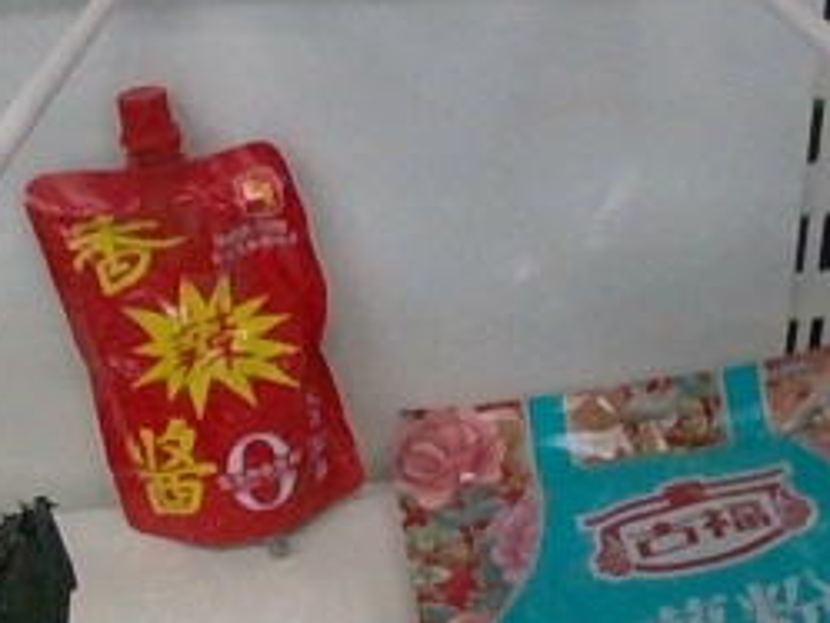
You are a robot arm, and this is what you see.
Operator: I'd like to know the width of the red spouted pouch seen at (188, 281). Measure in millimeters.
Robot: Roughly 91 millimeters
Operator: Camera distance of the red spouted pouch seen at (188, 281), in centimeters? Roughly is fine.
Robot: Roughly 48 centimeters
